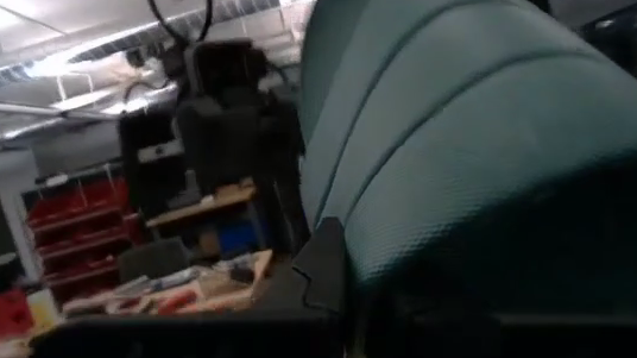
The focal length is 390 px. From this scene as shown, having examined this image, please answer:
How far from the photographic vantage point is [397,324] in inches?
2.46

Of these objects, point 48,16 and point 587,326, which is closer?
point 587,326

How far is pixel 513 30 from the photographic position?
9.4 centimetres

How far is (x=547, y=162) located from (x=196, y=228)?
4813 millimetres

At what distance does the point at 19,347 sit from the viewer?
196.3 centimetres

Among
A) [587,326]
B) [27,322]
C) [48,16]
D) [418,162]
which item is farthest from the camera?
[48,16]

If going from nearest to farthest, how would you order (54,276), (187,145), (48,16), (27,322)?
1. (187,145)
2. (27,322)
3. (48,16)
4. (54,276)

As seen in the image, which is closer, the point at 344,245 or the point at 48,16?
the point at 344,245

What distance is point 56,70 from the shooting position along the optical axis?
3.746 metres

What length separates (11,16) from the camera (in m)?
3.208

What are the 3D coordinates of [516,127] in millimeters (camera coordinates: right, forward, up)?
(39, 76, 10)

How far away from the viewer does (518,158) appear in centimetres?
7.2

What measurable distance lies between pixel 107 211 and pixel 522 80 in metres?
4.891

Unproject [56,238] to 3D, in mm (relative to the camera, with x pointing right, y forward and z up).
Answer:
(-2975, 4286, -674)

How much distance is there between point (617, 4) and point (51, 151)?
698.2cm

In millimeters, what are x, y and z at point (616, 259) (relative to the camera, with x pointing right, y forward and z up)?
(81, 106, -22)

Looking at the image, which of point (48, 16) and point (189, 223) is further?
point (189, 223)

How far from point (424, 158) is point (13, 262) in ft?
10.761

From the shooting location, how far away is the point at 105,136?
479.5cm

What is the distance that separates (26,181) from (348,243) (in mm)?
5822

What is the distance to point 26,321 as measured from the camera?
2.225 m

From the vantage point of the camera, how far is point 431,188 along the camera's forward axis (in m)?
0.079

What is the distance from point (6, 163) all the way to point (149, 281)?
367.1 centimetres
